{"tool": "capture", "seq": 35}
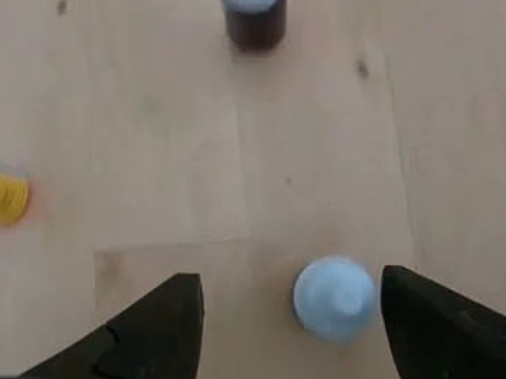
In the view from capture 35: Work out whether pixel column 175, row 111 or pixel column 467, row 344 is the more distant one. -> pixel column 175, row 111
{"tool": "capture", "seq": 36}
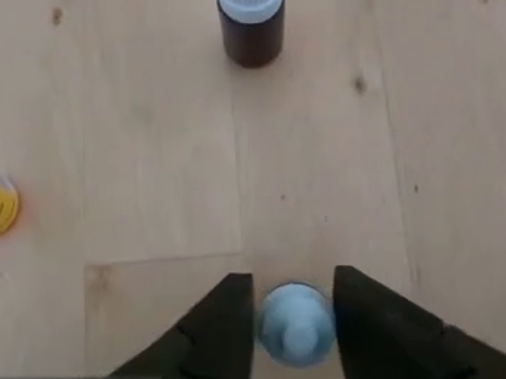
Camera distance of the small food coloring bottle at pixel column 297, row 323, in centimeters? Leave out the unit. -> 9.0
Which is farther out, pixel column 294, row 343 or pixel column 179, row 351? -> pixel column 294, row 343
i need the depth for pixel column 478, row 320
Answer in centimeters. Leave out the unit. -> 11.1
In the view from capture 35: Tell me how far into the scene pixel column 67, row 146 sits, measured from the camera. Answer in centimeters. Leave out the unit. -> 12.9
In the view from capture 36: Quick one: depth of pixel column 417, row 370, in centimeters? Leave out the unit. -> 6.4
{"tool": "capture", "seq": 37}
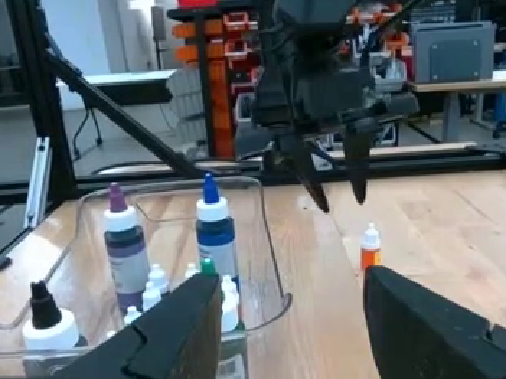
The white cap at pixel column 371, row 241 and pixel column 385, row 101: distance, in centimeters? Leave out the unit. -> 13.8
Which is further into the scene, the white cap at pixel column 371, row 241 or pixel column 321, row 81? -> white cap at pixel column 371, row 241
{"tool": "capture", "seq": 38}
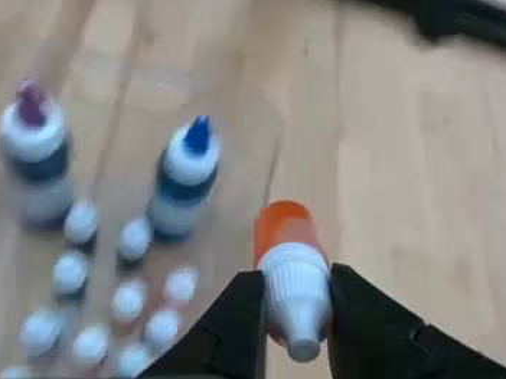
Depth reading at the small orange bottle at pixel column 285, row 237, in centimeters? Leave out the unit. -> 10.2
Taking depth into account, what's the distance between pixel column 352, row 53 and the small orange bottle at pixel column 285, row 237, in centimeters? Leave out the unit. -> 43.2
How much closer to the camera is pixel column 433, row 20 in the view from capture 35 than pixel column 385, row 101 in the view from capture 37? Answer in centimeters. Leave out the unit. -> 31.4
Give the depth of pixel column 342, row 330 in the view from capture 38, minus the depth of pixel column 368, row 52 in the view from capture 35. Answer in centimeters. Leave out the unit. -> -4.5
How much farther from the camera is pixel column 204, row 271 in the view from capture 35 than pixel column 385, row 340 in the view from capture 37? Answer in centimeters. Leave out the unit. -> 2.7
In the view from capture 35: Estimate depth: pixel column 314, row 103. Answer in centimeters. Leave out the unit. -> 12.8
